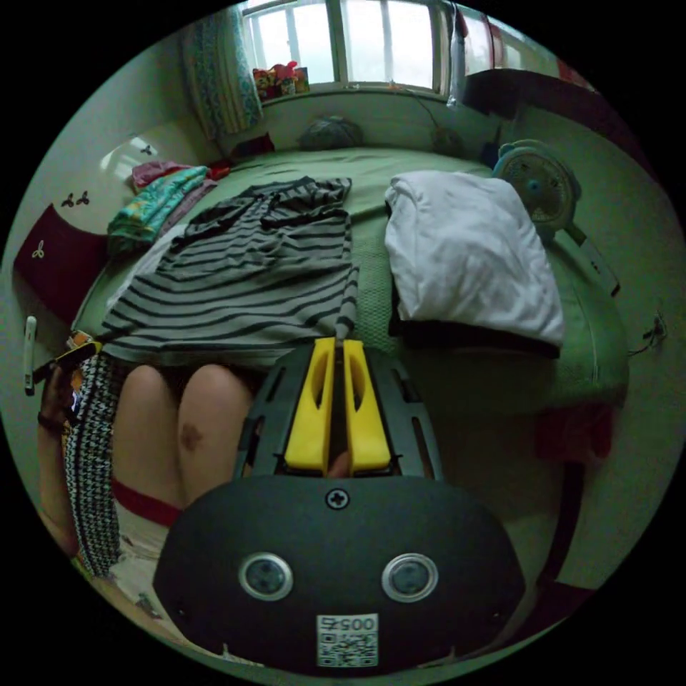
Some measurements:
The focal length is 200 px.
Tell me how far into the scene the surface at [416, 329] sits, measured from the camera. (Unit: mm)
226
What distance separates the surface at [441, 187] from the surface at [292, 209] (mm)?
413
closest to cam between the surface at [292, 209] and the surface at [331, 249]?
surface at [331, 249]
